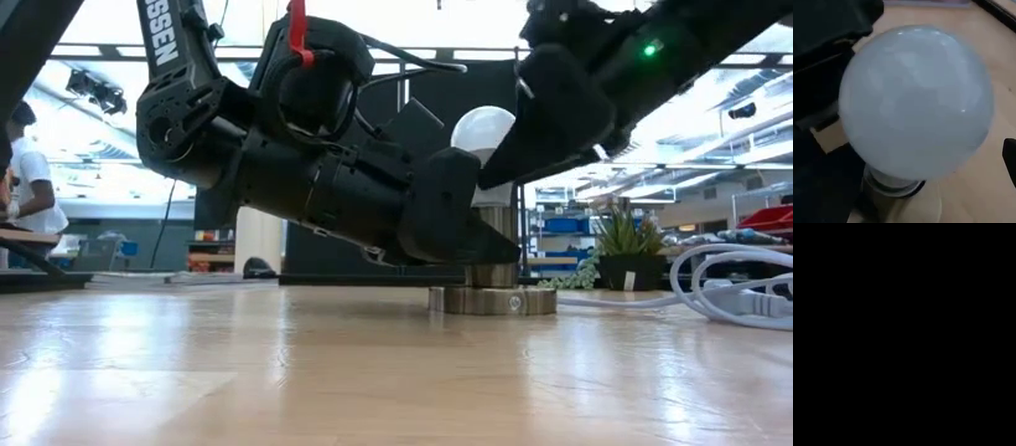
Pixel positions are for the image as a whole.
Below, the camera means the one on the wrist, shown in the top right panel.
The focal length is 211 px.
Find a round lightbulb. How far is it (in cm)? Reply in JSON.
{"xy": [915, 101], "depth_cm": 6.7}
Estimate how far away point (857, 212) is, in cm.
16.1
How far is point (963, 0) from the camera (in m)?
0.479
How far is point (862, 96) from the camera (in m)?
0.070
